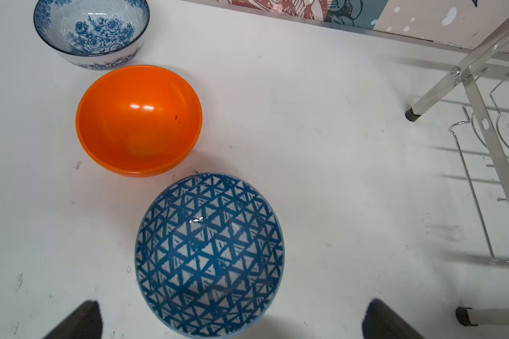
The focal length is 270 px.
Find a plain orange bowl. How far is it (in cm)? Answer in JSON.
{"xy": [138, 120], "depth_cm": 29.1}
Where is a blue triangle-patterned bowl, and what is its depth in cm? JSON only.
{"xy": [209, 256], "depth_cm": 25.3}
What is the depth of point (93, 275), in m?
0.24
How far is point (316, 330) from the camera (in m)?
0.25
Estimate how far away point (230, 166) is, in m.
0.30
